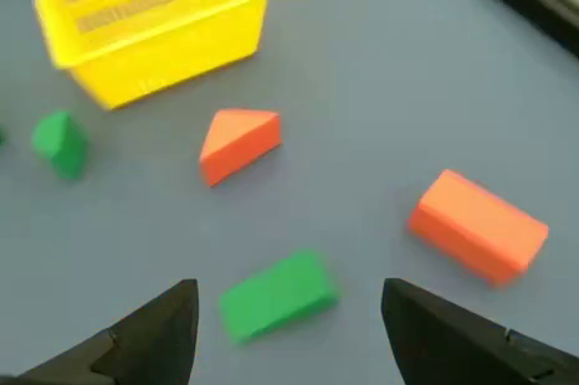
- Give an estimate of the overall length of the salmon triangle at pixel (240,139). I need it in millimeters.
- ~57 mm.
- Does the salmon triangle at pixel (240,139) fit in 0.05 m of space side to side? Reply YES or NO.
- YES.
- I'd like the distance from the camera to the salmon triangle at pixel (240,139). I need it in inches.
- ~10 in.
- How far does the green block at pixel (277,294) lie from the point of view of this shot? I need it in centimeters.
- ~22 cm.
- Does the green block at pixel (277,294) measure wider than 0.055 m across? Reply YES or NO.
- NO.
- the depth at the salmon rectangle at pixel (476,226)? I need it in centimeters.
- ~21 cm.
